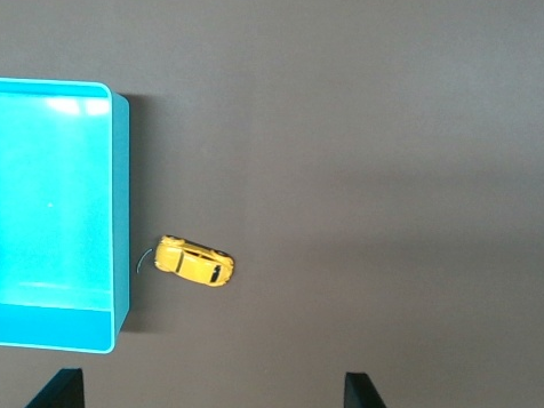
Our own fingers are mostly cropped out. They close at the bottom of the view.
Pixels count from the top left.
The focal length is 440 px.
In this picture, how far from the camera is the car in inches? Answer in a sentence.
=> From where the picture was taken, the car is about 23.0 in away.
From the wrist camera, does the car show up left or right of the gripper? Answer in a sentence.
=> Measured against the claw, the car lies left.
